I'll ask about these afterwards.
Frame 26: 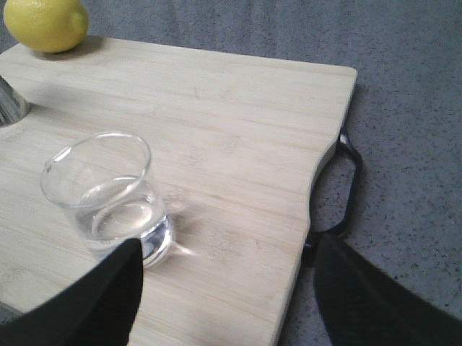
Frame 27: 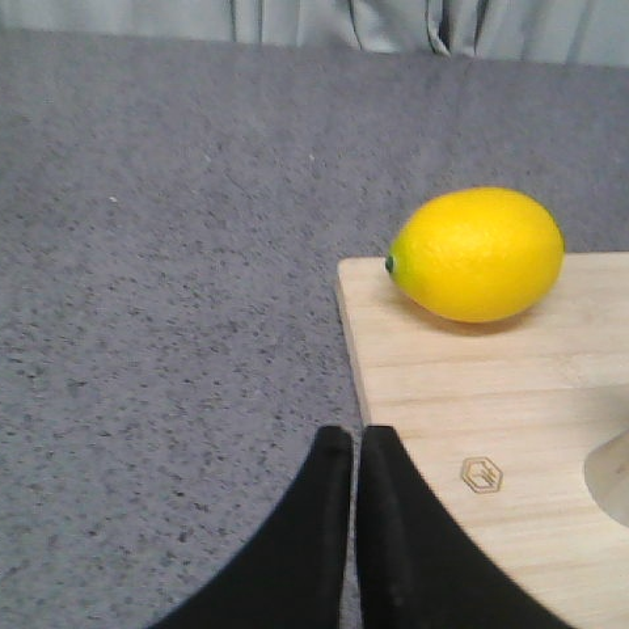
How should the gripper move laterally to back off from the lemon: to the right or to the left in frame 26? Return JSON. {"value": "right"}
